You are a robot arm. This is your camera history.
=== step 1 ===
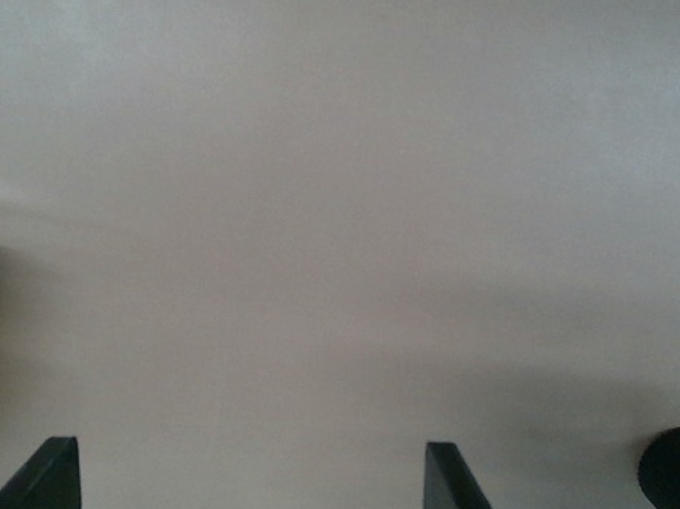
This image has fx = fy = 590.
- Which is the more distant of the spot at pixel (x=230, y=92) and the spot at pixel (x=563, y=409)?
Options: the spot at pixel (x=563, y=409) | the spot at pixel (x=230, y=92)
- the spot at pixel (x=563, y=409)
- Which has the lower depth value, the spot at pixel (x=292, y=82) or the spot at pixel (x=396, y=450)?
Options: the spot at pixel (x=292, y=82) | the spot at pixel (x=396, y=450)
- the spot at pixel (x=292, y=82)
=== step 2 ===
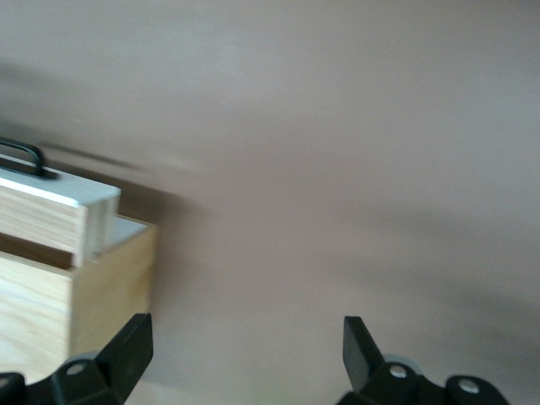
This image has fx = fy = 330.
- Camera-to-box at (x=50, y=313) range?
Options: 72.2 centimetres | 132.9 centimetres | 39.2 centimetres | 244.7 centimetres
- 39.2 centimetres
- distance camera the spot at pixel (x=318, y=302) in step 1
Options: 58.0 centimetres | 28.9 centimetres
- 58.0 centimetres
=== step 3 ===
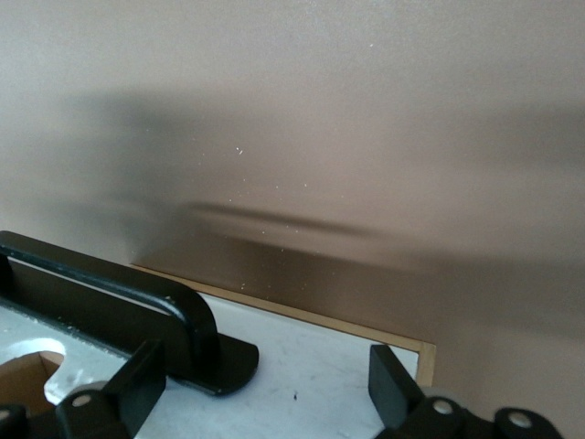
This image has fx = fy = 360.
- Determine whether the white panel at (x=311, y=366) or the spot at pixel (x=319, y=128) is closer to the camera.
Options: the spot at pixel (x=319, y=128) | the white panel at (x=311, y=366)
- the white panel at (x=311, y=366)
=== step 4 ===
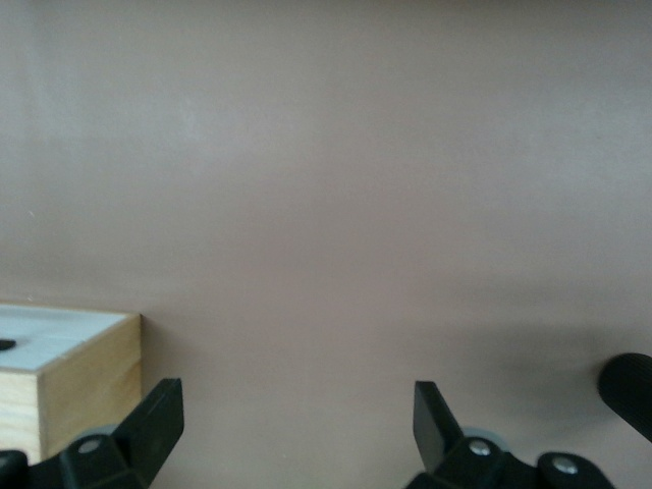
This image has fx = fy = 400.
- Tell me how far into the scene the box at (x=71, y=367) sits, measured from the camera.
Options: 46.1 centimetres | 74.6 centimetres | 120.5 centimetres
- 46.1 centimetres
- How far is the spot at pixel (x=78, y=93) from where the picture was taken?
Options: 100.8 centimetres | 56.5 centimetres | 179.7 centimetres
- 56.5 centimetres
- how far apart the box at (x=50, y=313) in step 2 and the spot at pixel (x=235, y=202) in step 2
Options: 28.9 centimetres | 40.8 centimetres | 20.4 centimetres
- 28.9 centimetres
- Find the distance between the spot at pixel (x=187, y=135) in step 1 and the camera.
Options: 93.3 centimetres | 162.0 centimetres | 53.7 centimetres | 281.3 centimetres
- 53.7 centimetres
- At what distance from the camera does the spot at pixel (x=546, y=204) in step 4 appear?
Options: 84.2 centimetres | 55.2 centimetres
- 55.2 centimetres
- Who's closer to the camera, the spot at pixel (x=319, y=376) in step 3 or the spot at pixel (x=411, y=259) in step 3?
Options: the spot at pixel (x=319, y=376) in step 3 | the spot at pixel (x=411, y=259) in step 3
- the spot at pixel (x=319, y=376) in step 3
